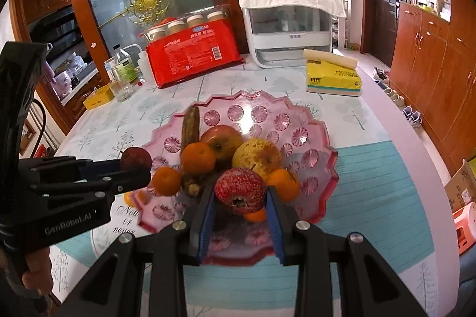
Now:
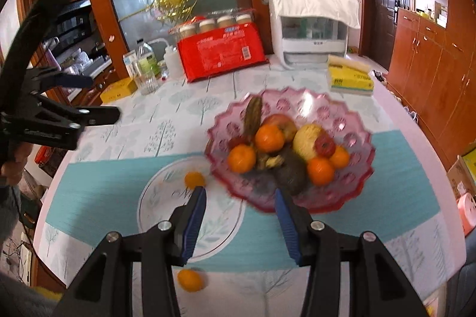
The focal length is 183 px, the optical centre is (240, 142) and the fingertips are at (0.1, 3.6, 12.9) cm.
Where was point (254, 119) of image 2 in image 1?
[188, 134]
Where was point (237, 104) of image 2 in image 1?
[181, 115]
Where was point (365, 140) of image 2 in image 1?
[328, 159]
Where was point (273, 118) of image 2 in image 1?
[215, 131]
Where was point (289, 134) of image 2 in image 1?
[227, 151]
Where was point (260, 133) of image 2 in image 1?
[184, 153]
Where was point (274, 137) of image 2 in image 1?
[198, 158]
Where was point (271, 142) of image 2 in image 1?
[195, 164]
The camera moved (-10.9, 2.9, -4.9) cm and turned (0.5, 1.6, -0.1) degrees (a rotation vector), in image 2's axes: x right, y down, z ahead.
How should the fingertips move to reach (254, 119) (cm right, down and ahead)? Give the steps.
Same point in image 1: (188, 134)
Lens distortion: small
Corrected for the turn = (188, 134) rotated by (-0.5, -1.6, 0.1) degrees = (182, 135)
Disparity in x = 182 - 254 = -72 px
Pixels from centre = 182 - 240 = -58 px
Depth = (focal length × move right - pixels from centre × move ahead) / disparity = (183 × (-10.9) - (-58) × (-4.9)) / (-72) = (-1994.7 - 284.2) / (-72) = -2278.9 / (-72) = 31.7 cm
Right of the camera = (x - centre x) × depth / focal length = (254 - 240) × 31.7 / 183 = 2.4 cm
Down from the camera = (y - centre y) × depth / focal length = (119 - 142) × 31.7 / 183 = -4.0 cm
Offset = (right, down, depth) - fingertips = (2.4, -4.0, 31.7) - (0.1, 3.6, 12.9) = (2.3, -7.6, 18.8) cm
If I closed now, would that point be between the fingertips? no
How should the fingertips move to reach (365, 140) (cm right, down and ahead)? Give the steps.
Same point in image 1: (328, 159)
Lens distortion: too large to triangulate
Estimated depth ≈ 25.2 cm
Right of the camera ≈ 20.6 cm
Down from the camera ≈ -0.4 cm
Offset = (right, down, depth) - fingertips = (20.6, -0.4, 25.2) - (0.1, 3.6, 12.9) = (20.5, -4.0, 12.3) cm
If I closed now, would that point be between the fingertips? no
